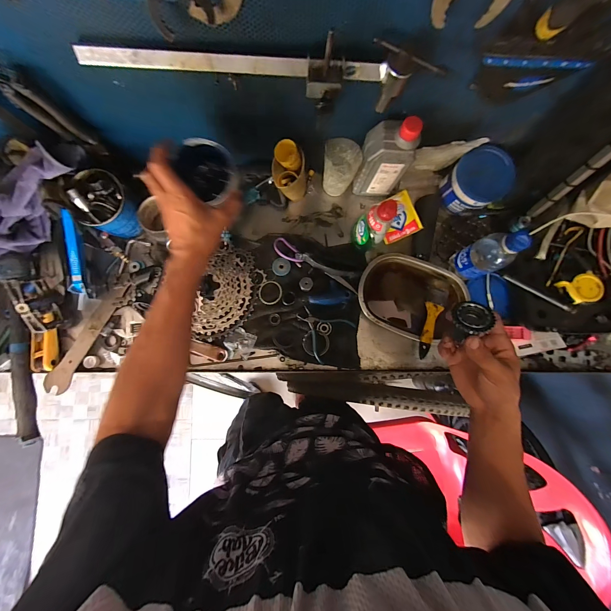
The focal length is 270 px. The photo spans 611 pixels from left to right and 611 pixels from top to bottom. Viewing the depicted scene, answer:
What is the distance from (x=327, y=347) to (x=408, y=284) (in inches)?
8.47

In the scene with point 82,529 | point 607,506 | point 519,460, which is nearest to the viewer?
point 82,529

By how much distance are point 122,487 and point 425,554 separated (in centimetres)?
26.0

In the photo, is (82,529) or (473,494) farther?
(473,494)

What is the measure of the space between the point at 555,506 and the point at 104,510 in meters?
0.95

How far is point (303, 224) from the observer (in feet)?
1.88

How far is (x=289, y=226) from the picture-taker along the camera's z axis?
22.67 inches

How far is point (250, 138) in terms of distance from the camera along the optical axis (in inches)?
18.61

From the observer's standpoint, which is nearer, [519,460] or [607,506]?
[519,460]

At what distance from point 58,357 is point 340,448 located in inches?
22.43

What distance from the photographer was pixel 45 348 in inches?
20.47

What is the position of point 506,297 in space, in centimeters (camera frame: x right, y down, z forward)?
(41.0, -1.6, 55.3)

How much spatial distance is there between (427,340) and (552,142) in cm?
38.5

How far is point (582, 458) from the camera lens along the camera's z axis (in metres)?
0.83

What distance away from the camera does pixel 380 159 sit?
1.476ft

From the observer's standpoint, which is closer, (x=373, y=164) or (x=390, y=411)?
(x=373, y=164)

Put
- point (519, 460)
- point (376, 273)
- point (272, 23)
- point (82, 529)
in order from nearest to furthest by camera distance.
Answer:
1. point (82, 529)
2. point (272, 23)
3. point (519, 460)
4. point (376, 273)

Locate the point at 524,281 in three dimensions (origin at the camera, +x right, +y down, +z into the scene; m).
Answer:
(0.433, -0.048, 0.533)

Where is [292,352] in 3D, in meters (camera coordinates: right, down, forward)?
(-0.026, 0.094, 0.543)

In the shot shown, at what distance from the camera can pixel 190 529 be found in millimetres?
271

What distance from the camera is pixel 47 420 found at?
1353 millimetres

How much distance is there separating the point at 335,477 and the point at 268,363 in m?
0.26

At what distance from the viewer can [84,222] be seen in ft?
1.61
